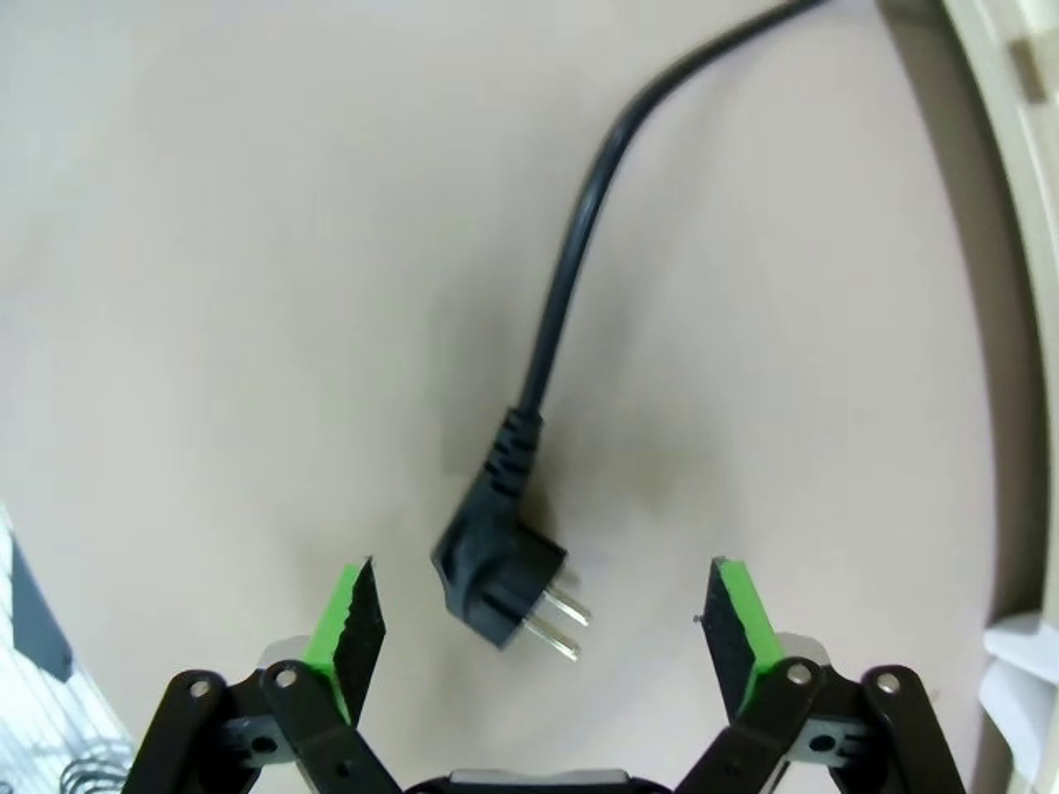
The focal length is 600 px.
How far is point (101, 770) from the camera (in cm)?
35.2
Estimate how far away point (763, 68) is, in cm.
16.6
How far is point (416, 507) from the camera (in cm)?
18.8
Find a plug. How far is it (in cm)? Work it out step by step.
Location: (498, 566)
Opposite edges: (432, 561), (540, 535)
Span in the image = √((540 - 432)² + (561 - 535)²) = 111 px
True span ≈ 3.2 cm
Depth = focal length · true span / span in the image = 600 · 3.2 / 111 = 17.3 cm
